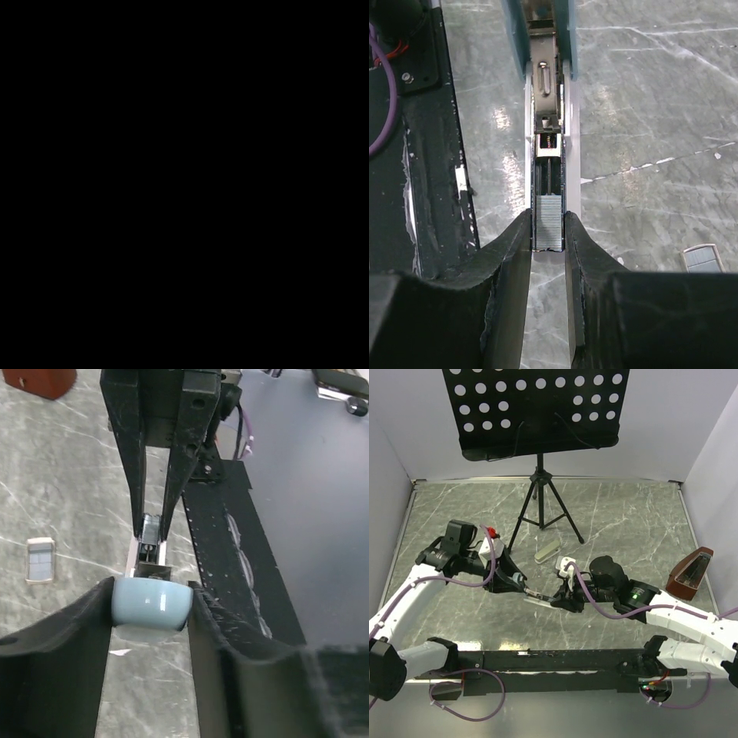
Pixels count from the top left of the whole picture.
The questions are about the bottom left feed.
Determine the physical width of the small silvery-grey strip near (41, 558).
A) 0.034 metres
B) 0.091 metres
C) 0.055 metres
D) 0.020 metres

A)

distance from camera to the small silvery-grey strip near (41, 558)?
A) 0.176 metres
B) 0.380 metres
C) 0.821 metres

B)

